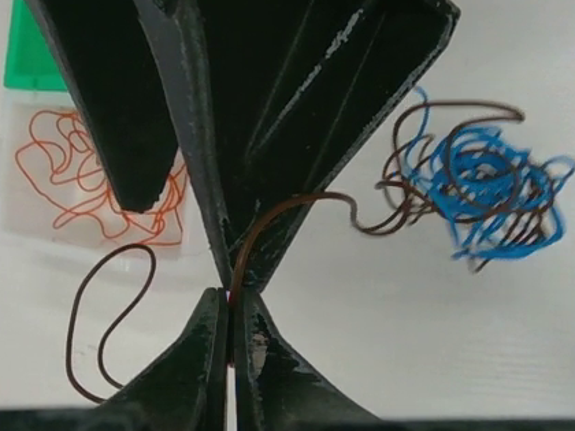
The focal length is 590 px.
Question: Which one is closer to the lens, the spot at pixel column 437, row 155 or the spot at pixel column 416, row 34, in this image?
Answer: The spot at pixel column 416, row 34.

Question: Work out how far the spot at pixel column 366, row 401 is from the spot at pixel column 416, row 34.
Answer: Approximately 323 mm.

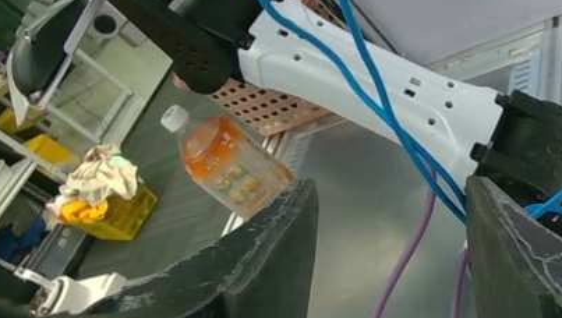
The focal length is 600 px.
Question: Which one is closer to the lens, the spot at pixel column 179, row 225 or the spot at pixel column 52, row 148, in this image?
Answer: The spot at pixel column 179, row 225.

Question: Work out how far the spot at pixel column 544, row 80 is from the spot at pixel column 52, row 148.
Answer: Approximately 3799 mm.

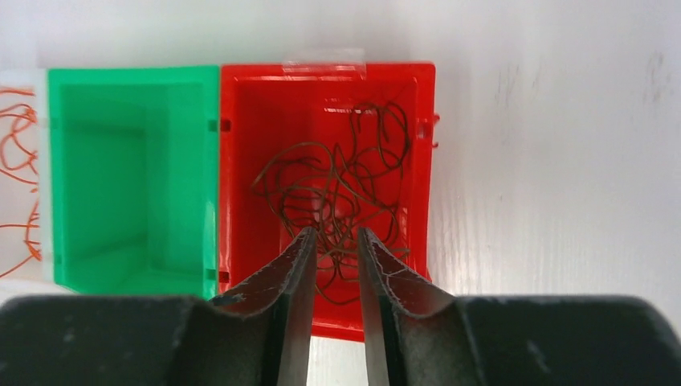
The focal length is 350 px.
Question: Which one is closer to the lens, the spot at pixel column 180, row 89 or the spot at pixel column 346, row 75, in this image?
Answer: The spot at pixel column 346, row 75.

Question: Work out how far the spot at pixel column 625, row 71 is from the spot at pixel column 180, row 89.
Answer: Approximately 289 mm.

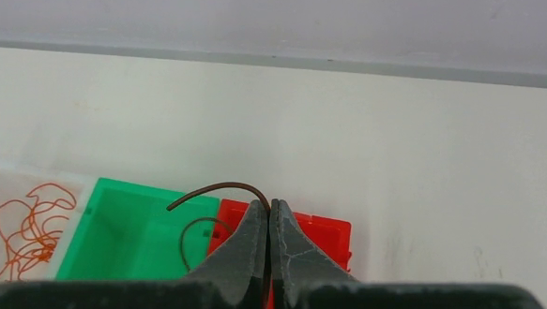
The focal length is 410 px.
Question: Work out how far the spot at pixel column 401, row 84 is from the spot at pixel column 356, row 231.
Answer: Approximately 216 mm.

